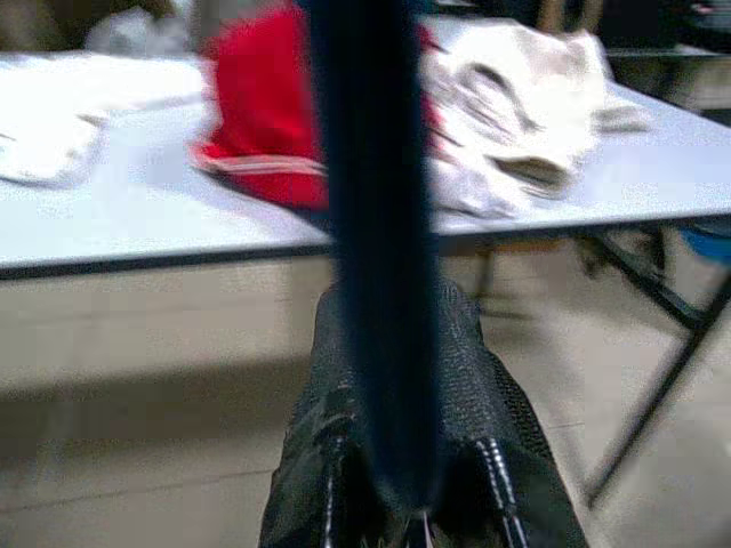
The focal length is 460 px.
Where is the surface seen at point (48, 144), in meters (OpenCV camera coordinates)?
(-0.306, -0.117, 0.442)

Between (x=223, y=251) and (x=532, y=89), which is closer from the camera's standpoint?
(x=223, y=251)

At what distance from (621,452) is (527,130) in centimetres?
61.6

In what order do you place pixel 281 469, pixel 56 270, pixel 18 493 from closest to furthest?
pixel 281 469
pixel 56 270
pixel 18 493

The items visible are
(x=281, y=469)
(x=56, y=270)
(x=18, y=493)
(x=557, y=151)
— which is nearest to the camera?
(x=281, y=469)

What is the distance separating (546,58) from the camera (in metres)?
0.56

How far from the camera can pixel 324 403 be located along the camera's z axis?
0.211 feet

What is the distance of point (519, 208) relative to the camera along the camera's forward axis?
433 millimetres

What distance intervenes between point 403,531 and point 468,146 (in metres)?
0.46

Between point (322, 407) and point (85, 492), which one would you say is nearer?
point (322, 407)

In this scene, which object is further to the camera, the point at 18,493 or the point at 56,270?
the point at 18,493

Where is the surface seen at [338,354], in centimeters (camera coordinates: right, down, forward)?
(-0.4, 1.3, 7.1)

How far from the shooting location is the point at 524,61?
21.68 inches

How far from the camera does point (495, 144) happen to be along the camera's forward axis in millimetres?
491

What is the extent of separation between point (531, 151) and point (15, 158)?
0.51m

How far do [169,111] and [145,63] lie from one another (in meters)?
0.16

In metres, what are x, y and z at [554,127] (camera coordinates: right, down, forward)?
(0.219, -0.164, 0.543)

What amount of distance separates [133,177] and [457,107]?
0.34 m

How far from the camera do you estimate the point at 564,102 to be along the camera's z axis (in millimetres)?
580

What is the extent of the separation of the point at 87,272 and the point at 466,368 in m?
0.35

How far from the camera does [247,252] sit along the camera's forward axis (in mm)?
362

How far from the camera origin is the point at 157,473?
2.991 ft

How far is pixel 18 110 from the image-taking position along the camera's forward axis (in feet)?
1.51
